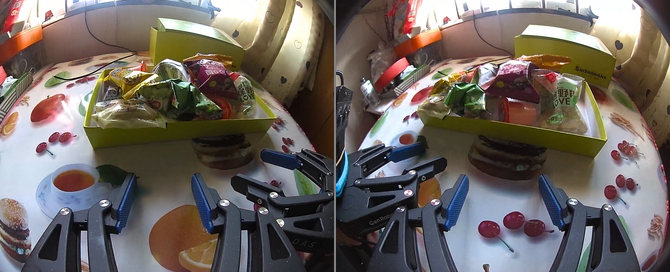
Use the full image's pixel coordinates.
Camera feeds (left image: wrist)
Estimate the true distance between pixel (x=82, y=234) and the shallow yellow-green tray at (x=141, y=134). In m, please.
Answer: About 0.116 metres.
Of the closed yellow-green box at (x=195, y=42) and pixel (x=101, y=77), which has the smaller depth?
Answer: Pixel (x=101, y=77), by the look of it.
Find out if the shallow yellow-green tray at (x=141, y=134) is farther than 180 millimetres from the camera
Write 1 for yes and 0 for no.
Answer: 0
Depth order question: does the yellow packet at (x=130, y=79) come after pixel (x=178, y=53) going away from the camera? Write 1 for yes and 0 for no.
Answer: 0
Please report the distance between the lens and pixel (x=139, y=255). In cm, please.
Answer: It's roughly 8.0 centimetres from the lens.
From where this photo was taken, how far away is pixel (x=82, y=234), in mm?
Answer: 81 millimetres.
